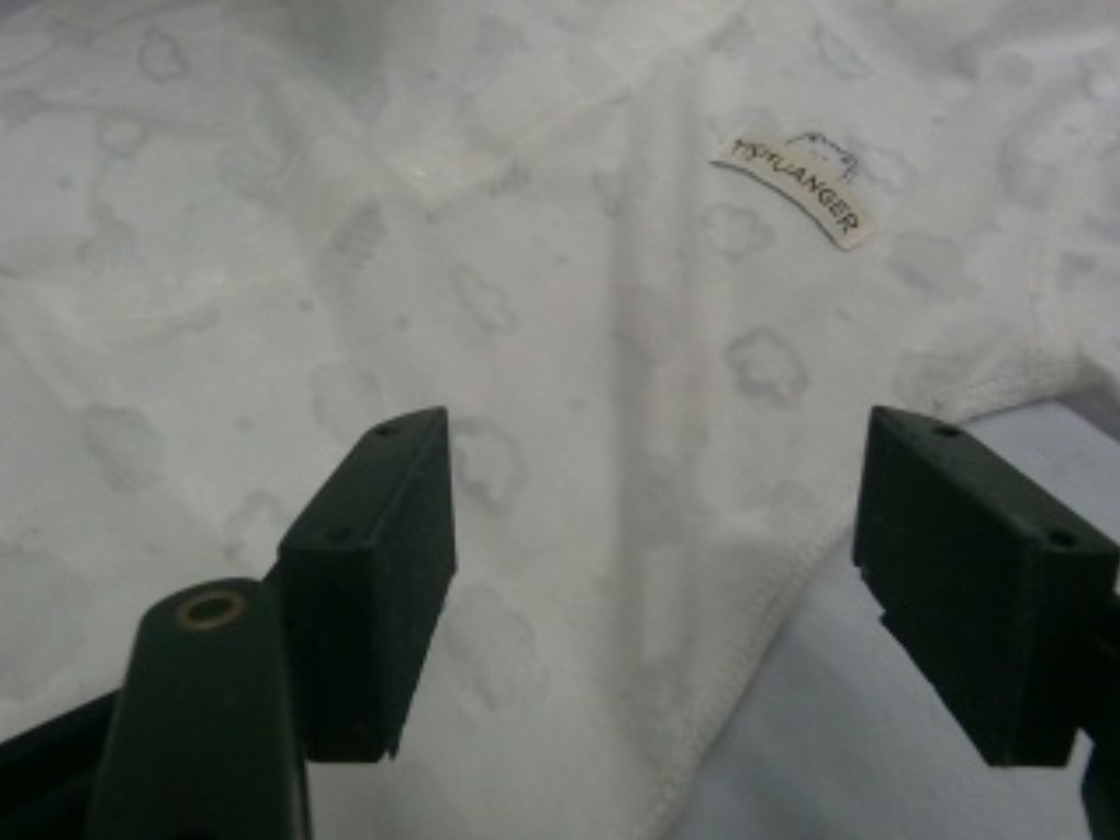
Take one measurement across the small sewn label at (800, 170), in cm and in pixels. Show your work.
Real span ≈ 3.6 cm
Endpoints: (745, 134), (870, 217)
Span in pixels = √((870 − 745)² + (217 − 134)²) = 150 px
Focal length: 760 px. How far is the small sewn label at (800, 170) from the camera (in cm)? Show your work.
Depth = focal length × real span / span in pixels = 760 × 3.6 / 150 = 18.2 cm
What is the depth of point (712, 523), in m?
0.134
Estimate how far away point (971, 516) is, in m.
0.073
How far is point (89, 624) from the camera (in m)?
0.107
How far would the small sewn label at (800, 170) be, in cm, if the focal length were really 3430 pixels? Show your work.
Depth = focal length × real span / span in pixels = 3430 × 3.6 / 150 = 82.3 cm
